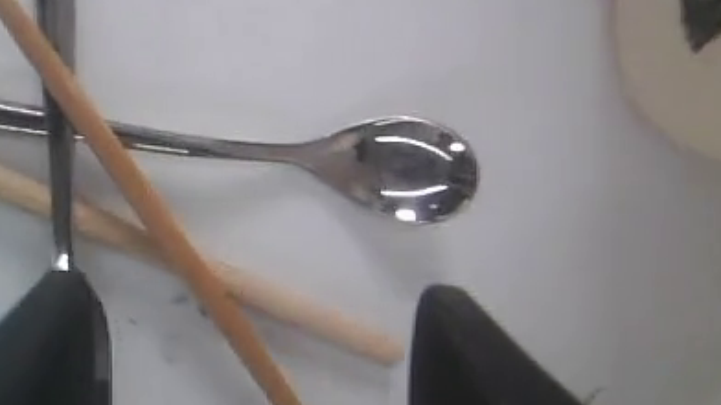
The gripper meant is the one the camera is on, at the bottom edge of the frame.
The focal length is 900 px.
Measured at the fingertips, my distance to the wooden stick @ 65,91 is 11.2 centimeters.
